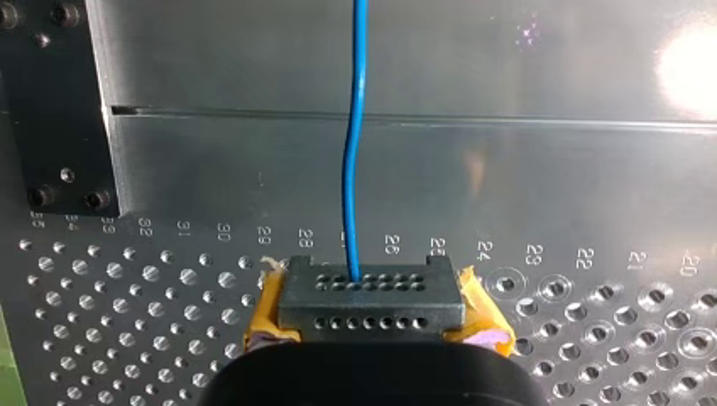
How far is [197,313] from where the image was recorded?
0.259 meters

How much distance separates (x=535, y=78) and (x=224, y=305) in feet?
0.576

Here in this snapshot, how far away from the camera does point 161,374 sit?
0.276m

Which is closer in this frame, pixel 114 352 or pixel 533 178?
pixel 533 178

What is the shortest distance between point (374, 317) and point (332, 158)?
0.393 ft

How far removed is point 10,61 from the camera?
8.96 inches

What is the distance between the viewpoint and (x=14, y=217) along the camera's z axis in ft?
0.852

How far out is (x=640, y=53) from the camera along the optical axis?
18.4 cm

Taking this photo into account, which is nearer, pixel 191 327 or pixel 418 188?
pixel 418 188

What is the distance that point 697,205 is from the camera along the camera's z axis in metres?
0.197

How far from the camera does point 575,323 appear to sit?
22.2 centimetres

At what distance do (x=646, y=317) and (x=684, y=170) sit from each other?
64 mm

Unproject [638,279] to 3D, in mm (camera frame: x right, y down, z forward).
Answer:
(114, 26, 211)

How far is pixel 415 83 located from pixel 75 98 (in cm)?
15.0

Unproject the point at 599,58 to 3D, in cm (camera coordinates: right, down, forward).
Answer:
(8.7, -5.8, 18.7)

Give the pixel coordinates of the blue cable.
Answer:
(355, 137)

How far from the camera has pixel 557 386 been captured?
23.4 cm

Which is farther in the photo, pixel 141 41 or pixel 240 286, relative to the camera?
pixel 240 286

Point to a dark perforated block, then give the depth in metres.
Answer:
(372, 300), 0.111 metres
